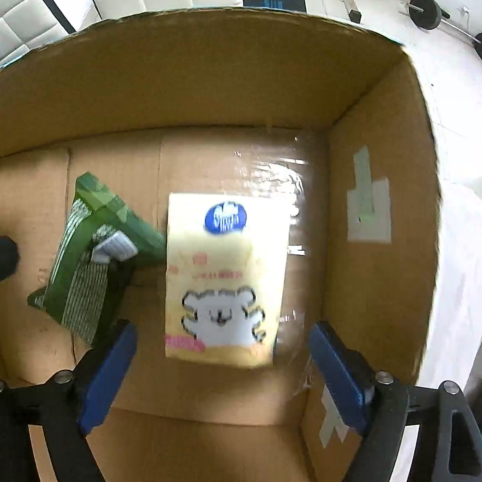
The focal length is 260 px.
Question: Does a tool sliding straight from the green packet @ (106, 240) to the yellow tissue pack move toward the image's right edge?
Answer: yes

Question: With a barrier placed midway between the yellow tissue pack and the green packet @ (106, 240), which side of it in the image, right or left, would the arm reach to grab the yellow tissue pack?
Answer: right

